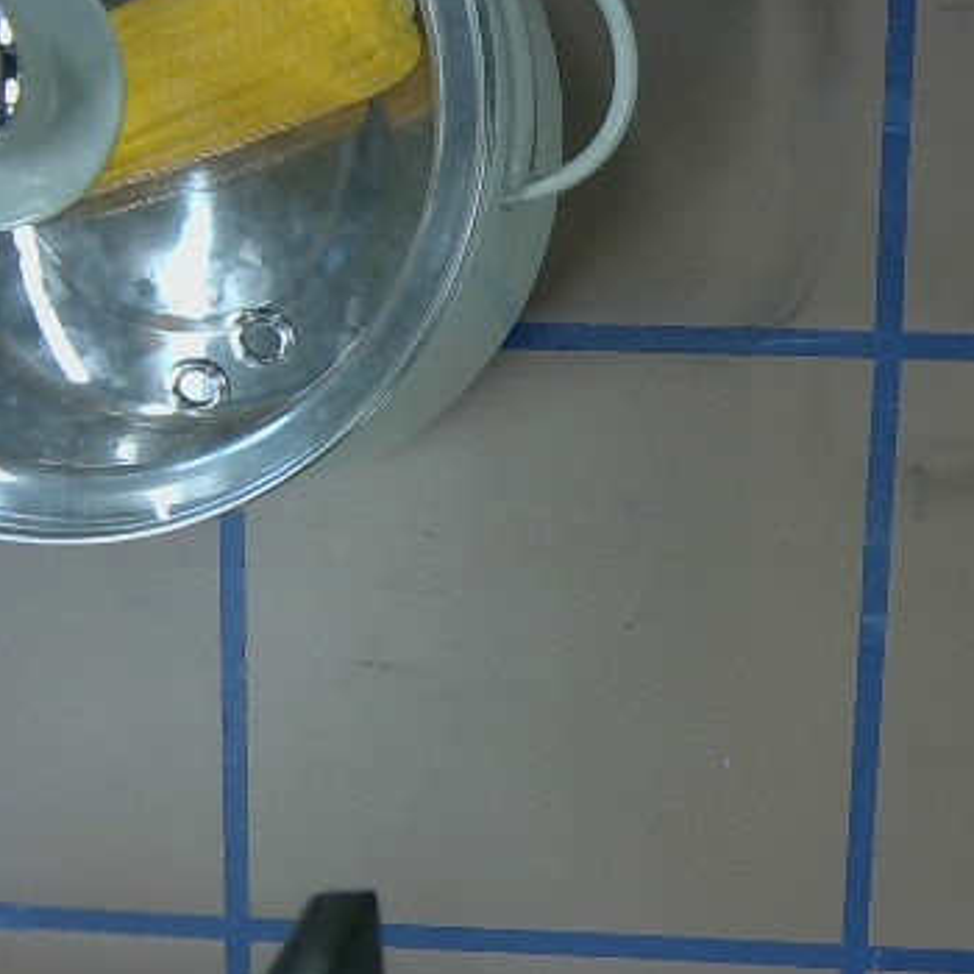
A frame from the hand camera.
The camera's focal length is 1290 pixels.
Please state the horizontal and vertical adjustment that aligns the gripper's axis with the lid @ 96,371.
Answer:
198 millimetres to the left and 55 millimetres up
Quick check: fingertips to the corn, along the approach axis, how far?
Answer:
around 227 millimetres
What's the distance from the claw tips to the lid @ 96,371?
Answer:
around 334 millimetres
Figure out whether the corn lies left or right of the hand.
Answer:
left
